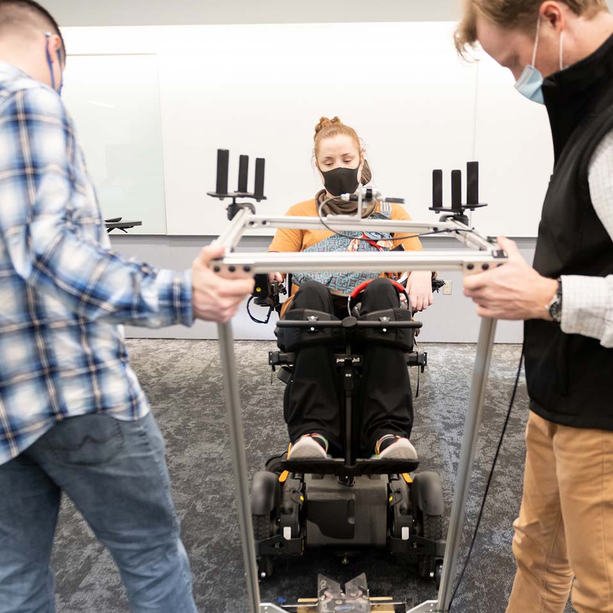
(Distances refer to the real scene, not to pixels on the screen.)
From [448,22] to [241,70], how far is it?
135cm

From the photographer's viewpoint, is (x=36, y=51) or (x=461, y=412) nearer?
(x=36, y=51)

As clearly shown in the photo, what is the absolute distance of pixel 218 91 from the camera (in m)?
3.83

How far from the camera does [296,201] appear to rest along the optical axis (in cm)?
398

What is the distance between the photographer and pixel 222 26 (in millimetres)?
3760

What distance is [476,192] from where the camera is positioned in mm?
1647

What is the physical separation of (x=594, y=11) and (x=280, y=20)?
327 cm

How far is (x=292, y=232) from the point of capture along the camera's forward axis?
86.4 inches

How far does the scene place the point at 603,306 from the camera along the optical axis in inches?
30.7

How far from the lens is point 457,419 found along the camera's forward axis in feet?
9.17

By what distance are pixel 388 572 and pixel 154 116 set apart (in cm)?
327

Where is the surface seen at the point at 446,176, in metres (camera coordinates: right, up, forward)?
(0.95, 0.88, 3.89)

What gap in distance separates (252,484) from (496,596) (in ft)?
2.54

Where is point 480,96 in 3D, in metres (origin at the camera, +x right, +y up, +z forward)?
(1.11, 1.34, 3.68)

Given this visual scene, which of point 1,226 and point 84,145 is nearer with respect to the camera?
point 1,226

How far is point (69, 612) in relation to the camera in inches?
63.0

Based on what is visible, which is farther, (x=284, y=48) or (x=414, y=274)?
(x=284, y=48)

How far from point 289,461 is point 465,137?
2881 mm

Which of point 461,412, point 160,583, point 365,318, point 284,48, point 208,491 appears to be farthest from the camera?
point 284,48

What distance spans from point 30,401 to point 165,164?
3294 mm

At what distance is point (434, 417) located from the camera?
2.83 meters

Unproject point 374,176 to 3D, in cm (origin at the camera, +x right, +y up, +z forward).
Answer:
(46, 86, 384)

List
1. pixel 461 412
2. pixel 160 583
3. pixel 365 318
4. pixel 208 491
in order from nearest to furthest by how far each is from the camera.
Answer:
pixel 160 583 < pixel 365 318 < pixel 208 491 < pixel 461 412
